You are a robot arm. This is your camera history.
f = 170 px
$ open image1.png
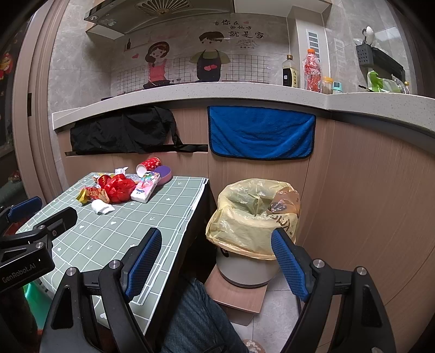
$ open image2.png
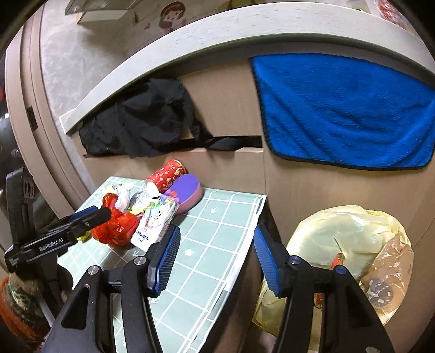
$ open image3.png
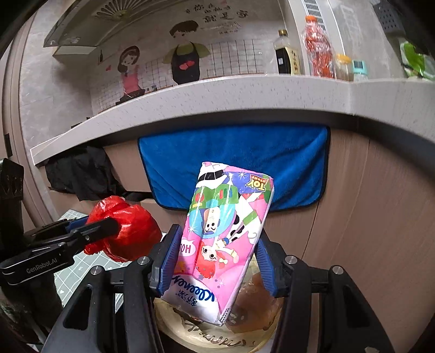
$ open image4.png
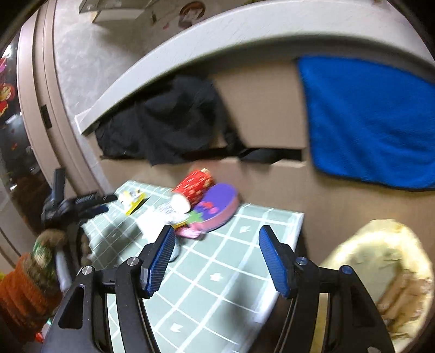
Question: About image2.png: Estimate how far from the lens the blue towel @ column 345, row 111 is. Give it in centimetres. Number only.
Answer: 16.6

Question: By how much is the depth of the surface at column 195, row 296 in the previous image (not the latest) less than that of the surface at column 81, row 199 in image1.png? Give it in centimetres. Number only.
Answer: 30.9

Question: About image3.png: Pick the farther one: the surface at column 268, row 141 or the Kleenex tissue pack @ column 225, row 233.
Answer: surface at column 268, row 141

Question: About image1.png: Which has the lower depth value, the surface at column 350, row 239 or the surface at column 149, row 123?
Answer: surface at column 350, row 239

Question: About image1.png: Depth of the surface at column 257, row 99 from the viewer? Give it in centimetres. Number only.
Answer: 46.2

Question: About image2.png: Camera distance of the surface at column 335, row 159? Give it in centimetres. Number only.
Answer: 21.4

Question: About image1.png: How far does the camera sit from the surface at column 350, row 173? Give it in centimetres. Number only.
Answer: 34.1

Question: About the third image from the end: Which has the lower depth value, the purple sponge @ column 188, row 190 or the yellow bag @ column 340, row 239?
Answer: yellow bag

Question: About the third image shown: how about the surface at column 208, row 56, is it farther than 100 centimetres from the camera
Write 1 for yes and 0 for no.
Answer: 0

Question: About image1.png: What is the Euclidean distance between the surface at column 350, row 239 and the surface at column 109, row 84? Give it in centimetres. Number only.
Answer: 170.7

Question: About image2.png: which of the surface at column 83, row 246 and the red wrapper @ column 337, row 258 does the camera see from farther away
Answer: surface at column 83, row 246

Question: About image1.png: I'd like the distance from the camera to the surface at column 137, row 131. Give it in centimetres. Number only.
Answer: 56.3

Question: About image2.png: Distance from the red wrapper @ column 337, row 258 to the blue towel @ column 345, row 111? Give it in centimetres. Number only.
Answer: 21.6

